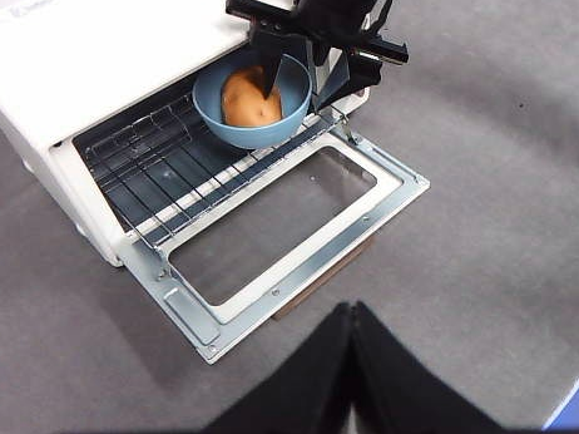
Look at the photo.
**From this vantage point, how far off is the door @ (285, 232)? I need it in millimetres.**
It's 630 mm away.

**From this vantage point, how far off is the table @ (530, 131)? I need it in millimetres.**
It's 714 mm away.

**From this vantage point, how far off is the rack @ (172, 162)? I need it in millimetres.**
It's 653 mm away.

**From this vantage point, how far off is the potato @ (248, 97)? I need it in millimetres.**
It's 587 mm away.

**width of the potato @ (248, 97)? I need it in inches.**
2.4 in

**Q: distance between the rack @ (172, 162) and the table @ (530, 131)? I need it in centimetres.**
About 43.6 cm apart.

